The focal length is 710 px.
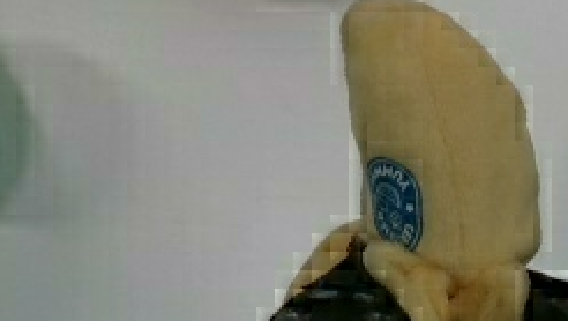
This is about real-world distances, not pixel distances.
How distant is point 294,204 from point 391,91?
32.0 centimetres

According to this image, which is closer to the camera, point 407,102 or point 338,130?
point 407,102

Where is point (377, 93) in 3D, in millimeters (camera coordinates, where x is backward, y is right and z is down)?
(-164, 22, -15)

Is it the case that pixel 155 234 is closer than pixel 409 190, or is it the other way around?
pixel 409 190

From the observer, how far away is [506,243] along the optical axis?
0.512 feet

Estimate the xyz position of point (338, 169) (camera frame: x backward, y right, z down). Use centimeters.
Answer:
(-47.8, 3.7, 0.6)

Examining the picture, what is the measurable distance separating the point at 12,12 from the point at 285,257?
25.1cm

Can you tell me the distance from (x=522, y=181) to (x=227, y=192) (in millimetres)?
337

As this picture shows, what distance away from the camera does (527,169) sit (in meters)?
0.161

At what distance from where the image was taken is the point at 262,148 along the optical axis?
1.588ft

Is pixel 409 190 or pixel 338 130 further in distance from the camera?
pixel 338 130

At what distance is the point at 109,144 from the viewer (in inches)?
19.18

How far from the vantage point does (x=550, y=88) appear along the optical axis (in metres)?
0.477

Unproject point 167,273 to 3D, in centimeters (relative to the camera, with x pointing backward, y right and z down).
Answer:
(-48.3, -7.9, 7.6)

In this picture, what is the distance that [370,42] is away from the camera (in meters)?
0.165

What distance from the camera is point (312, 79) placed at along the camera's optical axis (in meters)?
0.481

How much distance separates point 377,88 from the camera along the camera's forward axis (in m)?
0.164

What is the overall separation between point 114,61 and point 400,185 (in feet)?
1.194

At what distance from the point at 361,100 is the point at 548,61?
350 mm

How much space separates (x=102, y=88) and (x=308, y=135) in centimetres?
14.4

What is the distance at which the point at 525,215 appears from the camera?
0.159 meters
